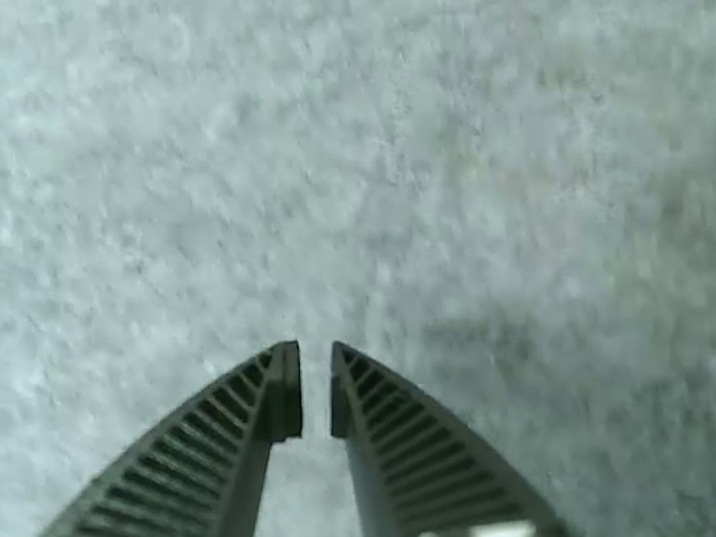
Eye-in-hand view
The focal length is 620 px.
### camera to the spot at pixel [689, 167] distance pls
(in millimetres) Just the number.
175

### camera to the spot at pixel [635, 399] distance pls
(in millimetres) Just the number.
162

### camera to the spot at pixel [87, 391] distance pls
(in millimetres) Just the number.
199

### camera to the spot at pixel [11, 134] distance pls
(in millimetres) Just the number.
240

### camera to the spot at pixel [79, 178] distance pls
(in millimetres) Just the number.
225

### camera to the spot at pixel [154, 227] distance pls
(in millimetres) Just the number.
211

